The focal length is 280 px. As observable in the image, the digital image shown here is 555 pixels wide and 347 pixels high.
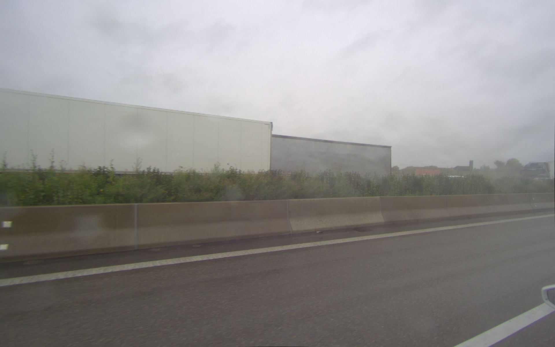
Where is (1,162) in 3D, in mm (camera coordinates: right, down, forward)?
(-10021, -455, 10236)

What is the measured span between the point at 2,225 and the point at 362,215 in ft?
26.6

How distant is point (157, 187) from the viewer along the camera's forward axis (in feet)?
20.5

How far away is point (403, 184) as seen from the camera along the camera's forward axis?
1075cm

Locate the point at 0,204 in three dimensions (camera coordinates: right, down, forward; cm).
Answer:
(-479, 48, 487)

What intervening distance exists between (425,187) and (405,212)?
7.47 feet

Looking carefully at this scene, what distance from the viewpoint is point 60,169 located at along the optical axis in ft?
36.4

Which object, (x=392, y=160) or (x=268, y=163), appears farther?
(x=392, y=160)

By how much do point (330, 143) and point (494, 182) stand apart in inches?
450

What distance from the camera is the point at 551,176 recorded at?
60.7 feet

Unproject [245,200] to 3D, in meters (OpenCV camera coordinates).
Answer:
(-0.81, 0.58, 6.82)

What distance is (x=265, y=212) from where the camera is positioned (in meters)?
7.05

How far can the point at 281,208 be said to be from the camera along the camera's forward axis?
7.24 metres

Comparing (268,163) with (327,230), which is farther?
(268,163)

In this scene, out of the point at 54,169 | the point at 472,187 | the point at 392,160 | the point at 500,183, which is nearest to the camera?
the point at 54,169

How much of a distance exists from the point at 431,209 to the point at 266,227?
674 cm

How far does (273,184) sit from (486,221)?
7.64 m

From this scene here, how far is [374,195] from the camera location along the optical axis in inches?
371

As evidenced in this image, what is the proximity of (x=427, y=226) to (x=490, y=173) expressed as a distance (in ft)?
31.7

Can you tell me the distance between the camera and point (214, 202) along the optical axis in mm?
6365

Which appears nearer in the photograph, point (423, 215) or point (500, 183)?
point (423, 215)

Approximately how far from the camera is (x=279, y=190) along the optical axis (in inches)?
297

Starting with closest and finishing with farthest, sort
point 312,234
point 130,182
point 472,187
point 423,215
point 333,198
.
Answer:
point 130,182, point 312,234, point 333,198, point 423,215, point 472,187
